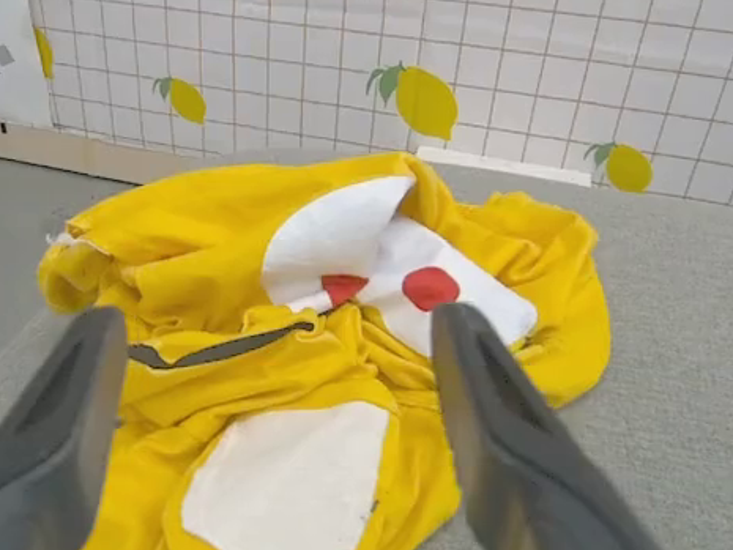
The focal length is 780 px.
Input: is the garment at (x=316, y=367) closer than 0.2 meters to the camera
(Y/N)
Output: N
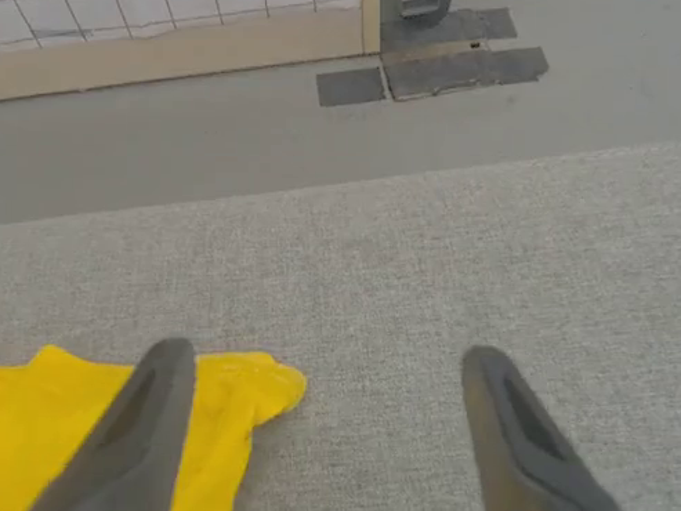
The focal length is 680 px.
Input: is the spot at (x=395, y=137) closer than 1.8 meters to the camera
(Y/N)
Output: Y
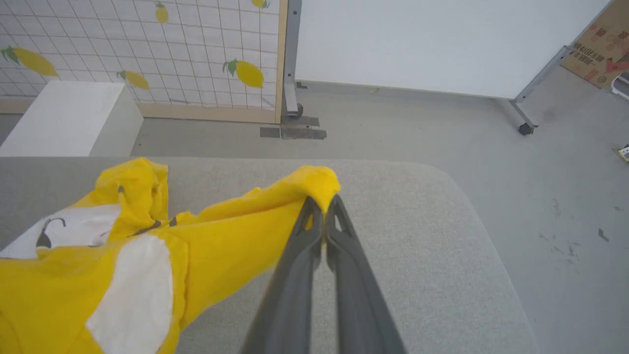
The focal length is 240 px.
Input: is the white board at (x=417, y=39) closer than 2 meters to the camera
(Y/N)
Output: Y
